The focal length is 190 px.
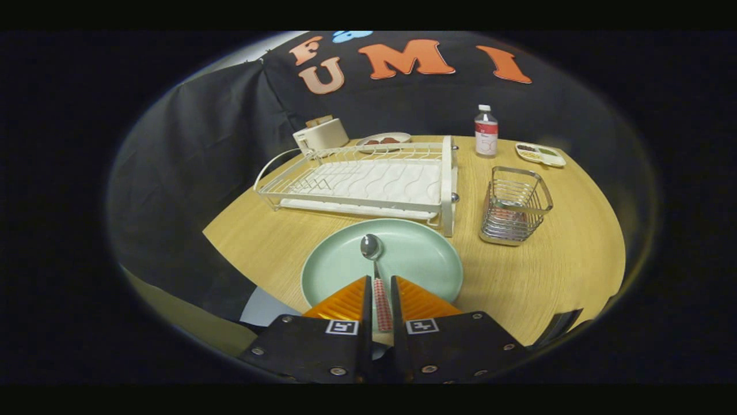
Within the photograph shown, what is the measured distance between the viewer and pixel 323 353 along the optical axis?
5.2 cm

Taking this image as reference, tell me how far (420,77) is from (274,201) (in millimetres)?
693

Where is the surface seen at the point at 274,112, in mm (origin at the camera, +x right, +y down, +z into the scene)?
(-581, -695, 841)

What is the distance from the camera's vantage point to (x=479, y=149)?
16.66 inches

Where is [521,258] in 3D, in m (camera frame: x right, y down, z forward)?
(0.222, 0.075, 0.212)

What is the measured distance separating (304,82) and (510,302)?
1134 millimetres

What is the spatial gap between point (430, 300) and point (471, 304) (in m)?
0.147

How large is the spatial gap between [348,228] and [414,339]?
0.247 m

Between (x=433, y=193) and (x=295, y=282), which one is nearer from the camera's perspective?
(x=295, y=282)

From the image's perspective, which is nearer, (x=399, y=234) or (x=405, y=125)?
(x=399, y=234)

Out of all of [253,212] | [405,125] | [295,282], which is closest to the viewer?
[295,282]

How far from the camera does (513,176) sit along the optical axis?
357 mm

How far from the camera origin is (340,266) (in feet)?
0.898

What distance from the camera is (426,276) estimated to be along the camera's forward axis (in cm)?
23.0

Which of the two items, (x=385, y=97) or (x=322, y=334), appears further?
(x=385, y=97)

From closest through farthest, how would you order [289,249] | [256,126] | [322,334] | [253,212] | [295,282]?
[322,334] < [295,282] < [289,249] < [253,212] < [256,126]

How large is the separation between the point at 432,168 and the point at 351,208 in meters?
0.229

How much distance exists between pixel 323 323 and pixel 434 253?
0.208 meters

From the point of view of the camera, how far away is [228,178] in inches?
33.72

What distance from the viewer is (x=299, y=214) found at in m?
0.435

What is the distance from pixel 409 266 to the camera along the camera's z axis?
249 millimetres

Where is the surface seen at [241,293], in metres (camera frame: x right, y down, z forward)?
(-0.942, 0.637, 0.991)

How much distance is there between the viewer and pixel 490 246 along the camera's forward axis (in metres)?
0.246
